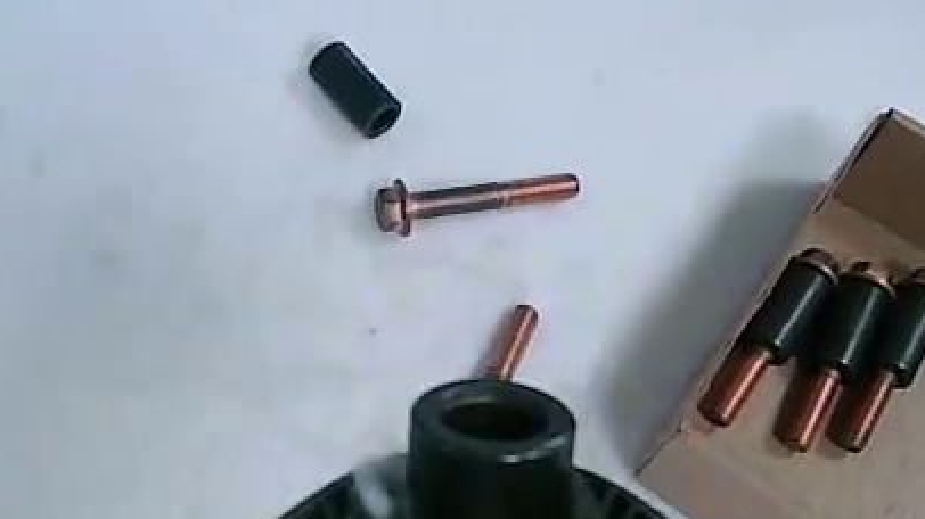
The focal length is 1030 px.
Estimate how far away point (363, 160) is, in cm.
36.7
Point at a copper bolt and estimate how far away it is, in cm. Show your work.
Position in the image: (402, 208)
Edge pixels: (374, 209), (559, 201)
Span in pixels = √((559 - 374)² + (209 - 201)²) = 185 px
Actual span ≈ 6.5 cm
Depth = focal length · actual span / span in pixels = 1030 · 6.5 / 185 = 36.2 cm
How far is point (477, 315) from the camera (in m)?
0.350
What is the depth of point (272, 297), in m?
0.347
